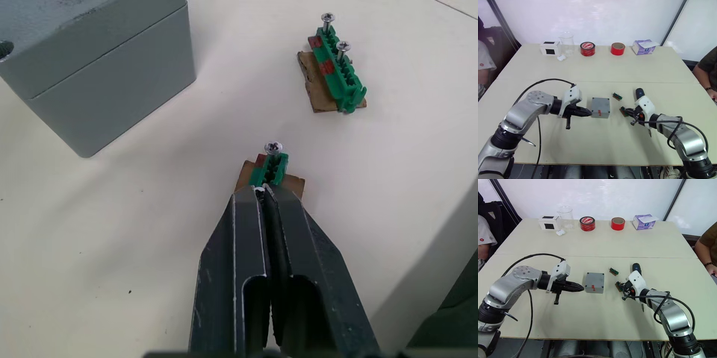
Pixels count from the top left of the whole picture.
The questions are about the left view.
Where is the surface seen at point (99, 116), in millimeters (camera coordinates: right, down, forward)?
(-60, -26, 124)

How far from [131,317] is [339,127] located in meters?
0.118

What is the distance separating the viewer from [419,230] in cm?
11.4

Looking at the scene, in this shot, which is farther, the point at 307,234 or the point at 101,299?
the point at 101,299

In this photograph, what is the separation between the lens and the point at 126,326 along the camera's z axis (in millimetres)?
101

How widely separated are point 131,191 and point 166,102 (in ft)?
0.161

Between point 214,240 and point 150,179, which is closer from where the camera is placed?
point 214,240

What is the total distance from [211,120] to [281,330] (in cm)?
9.9

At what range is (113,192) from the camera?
0.403ft

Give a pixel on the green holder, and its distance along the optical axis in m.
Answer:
(269, 167), 0.121 m

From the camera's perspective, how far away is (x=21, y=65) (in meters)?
0.090

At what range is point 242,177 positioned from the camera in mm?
126

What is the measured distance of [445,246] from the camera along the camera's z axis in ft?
0.368

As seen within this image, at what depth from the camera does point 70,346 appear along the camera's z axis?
0.320 ft

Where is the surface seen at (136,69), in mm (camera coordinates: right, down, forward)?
(-43, -45, 121)

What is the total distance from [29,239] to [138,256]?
0.145ft

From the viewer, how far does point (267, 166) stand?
0.393ft
